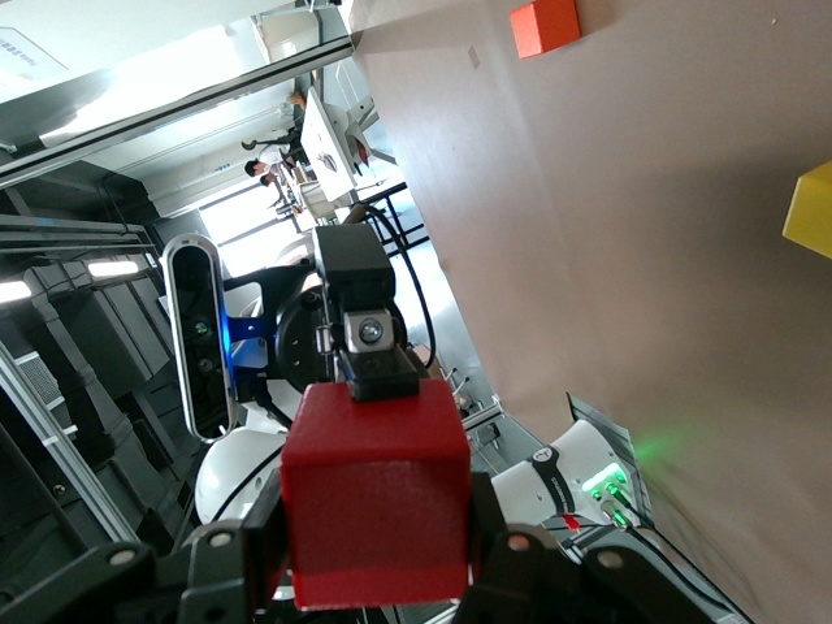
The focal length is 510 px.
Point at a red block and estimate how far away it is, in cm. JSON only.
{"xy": [377, 471], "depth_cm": 13.0}
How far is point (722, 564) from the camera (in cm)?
72.6
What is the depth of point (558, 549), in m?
0.118
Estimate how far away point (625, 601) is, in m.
0.094
